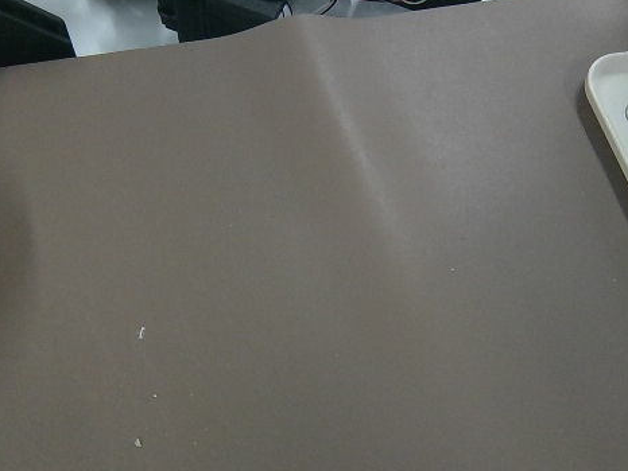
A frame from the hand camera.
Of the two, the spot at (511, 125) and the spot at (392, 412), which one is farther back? the spot at (511, 125)
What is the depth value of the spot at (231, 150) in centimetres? 41.5 cm
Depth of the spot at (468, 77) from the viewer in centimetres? 46.4 cm
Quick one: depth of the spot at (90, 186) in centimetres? 39.4 cm
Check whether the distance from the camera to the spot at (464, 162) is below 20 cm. no
